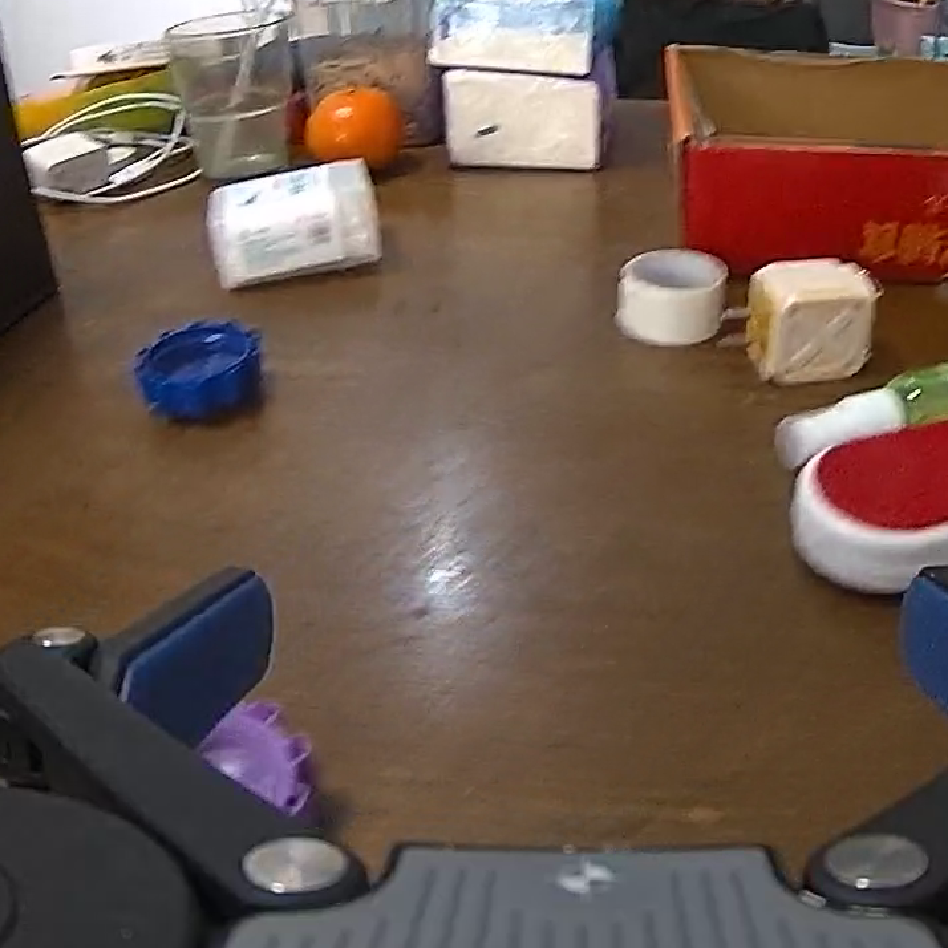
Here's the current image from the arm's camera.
Does the tape roll at pixel (x=672, y=294) come in narrower than 0.1 metres?

Yes

Toward which side of the frame must the cardboard box at pixel (x=908, y=167) be moved to get to the tape roll at pixel (x=672, y=294)? Say left or right.

Left

